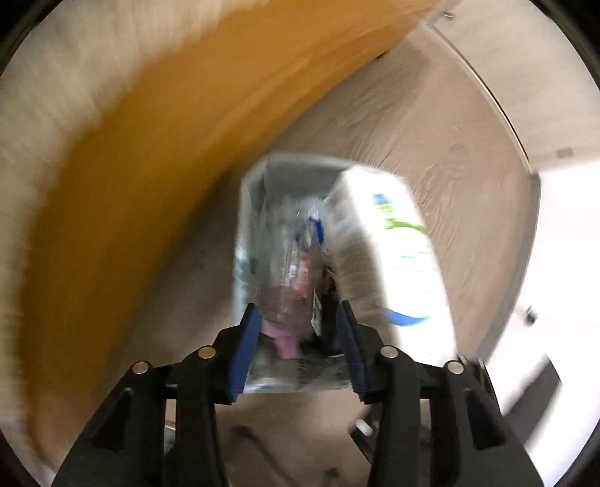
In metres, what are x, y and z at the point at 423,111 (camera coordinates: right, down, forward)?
(0.366, -0.411, 0.507)

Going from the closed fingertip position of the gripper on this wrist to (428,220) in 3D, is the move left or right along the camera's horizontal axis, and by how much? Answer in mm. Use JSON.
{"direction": "right", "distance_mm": 320}

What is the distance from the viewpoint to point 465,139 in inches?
21.63

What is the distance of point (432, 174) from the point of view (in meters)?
0.506

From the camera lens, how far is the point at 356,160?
455 millimetres

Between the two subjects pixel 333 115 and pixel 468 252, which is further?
pixel 468 252

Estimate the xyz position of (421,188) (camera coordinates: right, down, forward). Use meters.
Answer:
(0.305, -0.157, 0.496)

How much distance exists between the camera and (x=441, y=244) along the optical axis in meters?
0.510

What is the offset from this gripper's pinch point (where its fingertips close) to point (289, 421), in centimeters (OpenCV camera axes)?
(-1.9, 36.3, 31.0)

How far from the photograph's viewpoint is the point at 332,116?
44.2 centimetres

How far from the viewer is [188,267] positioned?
0.389m

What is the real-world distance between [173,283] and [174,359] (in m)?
0.158

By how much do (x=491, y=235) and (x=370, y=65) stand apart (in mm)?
654

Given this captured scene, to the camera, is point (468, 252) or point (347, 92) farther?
point (468, 252)

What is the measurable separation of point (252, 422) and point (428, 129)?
34.76 inches

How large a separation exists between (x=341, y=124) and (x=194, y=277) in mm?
435

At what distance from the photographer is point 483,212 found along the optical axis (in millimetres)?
560

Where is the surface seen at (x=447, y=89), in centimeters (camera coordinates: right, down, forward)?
(54.2, -59.1, 54.3)

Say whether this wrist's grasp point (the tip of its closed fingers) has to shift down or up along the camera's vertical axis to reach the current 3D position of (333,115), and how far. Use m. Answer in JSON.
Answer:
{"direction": "up", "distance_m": 0.337}

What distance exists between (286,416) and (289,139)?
0.605 metres

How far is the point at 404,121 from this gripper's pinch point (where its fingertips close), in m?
0.593

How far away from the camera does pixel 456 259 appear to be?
20.64 inches

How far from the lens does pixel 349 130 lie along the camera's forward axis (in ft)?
1.481

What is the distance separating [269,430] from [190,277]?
0.406 metres
